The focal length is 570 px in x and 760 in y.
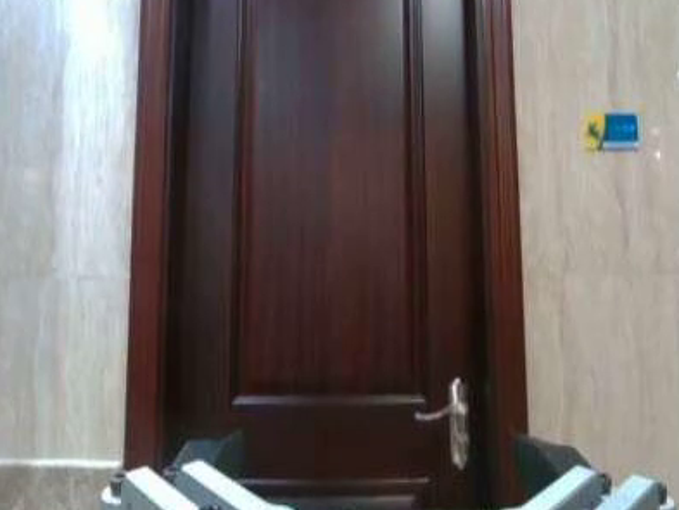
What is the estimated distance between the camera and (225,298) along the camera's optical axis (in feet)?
4.32

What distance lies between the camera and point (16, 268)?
125.5 cm

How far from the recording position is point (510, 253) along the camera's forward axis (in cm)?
121.0

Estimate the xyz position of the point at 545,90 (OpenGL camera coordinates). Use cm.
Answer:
(47.3, 28.2, -128.1)

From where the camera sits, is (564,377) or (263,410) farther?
(263,410)

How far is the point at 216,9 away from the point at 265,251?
478mm

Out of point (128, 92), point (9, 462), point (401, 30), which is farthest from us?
point (401, 30)

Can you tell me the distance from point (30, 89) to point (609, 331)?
136.6 cm

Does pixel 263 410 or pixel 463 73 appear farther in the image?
pixel 463 73

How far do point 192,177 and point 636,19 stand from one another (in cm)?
108.3

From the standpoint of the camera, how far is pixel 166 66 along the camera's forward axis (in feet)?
4.22

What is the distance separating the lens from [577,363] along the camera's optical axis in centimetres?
119.7

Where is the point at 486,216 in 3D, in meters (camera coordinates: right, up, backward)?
(0.330, 0.063, -1.252)

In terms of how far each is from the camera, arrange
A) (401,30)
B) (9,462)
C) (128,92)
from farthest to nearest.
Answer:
1. (401,30)
2. (128,92)
3. (9,462)

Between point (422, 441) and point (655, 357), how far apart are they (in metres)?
0.52

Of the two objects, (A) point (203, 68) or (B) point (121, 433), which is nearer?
(B) point (121, 433)

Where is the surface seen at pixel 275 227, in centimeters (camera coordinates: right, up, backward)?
(-14.9, 4.9, -134.3)

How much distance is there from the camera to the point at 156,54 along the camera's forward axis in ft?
4.23

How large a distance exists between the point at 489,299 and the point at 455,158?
0.29 m

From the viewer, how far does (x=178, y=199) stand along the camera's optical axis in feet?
4.28

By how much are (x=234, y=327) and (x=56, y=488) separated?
44.1cm

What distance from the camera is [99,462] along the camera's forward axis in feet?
3.90

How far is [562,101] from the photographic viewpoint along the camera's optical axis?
127.8 centimetres
